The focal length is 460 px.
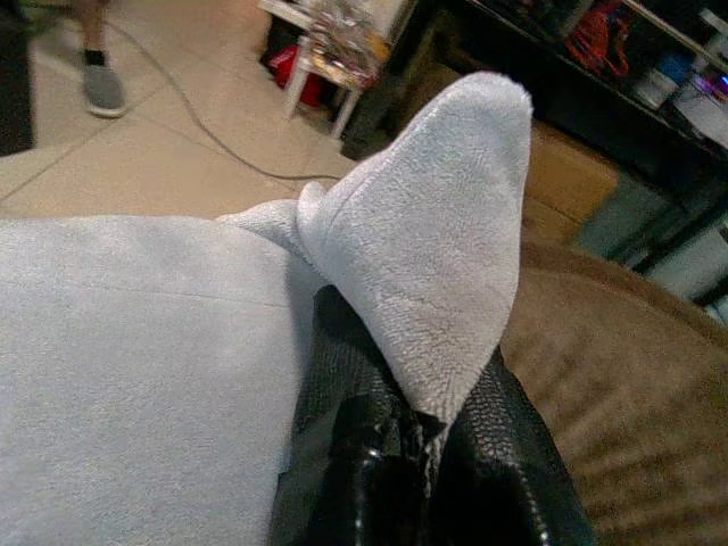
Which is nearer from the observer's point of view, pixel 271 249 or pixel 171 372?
pixel 171 372

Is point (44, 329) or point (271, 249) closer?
point (44, 329)

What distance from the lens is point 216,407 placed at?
79 mm

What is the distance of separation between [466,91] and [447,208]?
0.054 feet

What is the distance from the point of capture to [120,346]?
0.269 feet

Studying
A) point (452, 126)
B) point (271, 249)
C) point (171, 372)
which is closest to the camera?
point (452, 126)

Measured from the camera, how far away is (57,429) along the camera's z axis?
0.232ft

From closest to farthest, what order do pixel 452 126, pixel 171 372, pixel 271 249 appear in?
1. pixel 452 126
2. pixel 171 372
3. pixel 271 249

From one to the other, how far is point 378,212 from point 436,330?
1.8 centimetres

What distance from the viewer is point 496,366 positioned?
0.063m

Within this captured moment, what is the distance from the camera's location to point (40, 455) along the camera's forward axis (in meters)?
0.068

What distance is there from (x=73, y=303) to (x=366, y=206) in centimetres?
5.9

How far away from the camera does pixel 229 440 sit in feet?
0.248

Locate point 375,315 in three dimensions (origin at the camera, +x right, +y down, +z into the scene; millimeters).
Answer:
(2, 6, 63)

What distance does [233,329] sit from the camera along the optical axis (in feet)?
0.304

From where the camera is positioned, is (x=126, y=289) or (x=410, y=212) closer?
(x=410, y=212)

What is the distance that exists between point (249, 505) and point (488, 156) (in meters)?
0.062

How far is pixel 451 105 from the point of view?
0.062m

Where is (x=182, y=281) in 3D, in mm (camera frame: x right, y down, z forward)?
(-39, 3, 98)

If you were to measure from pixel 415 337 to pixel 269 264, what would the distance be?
0.057 metres

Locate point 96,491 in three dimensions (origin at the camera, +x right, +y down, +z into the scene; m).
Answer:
(-0.040, 0.033, 0.068)

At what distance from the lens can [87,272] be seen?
8.9cm

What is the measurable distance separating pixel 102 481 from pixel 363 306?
47 mm
